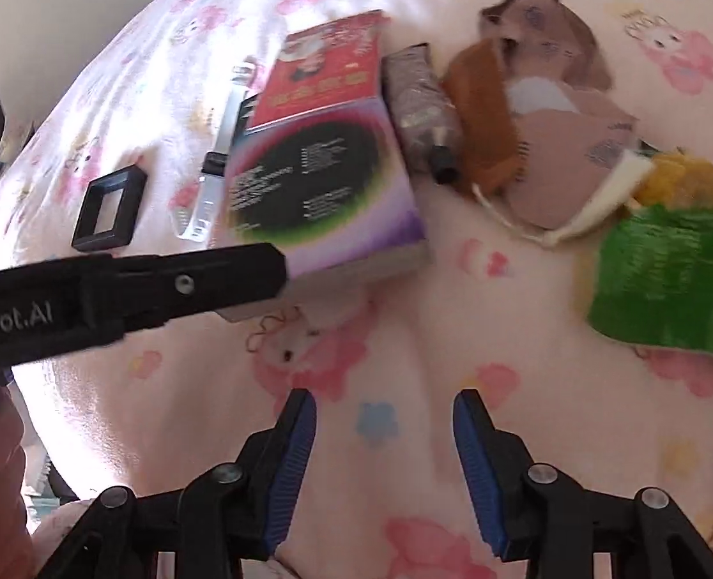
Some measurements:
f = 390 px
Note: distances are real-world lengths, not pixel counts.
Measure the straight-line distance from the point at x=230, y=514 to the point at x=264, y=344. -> 14.3 centimetres
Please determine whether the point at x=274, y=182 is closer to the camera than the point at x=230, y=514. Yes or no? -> no
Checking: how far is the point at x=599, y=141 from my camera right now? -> 15.9 centimetres
